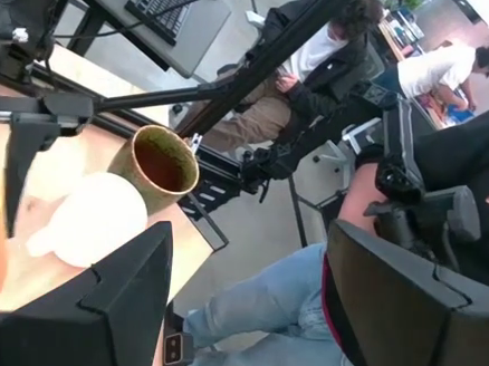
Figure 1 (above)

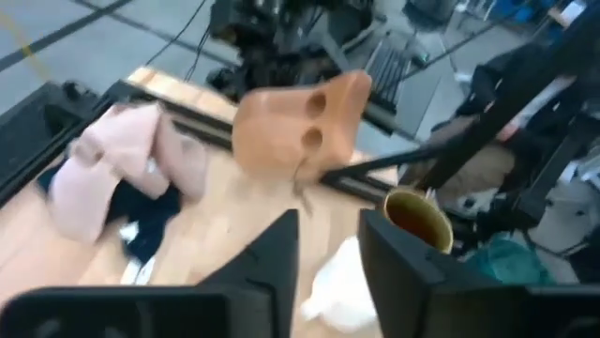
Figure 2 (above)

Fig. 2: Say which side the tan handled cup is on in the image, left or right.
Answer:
Right.
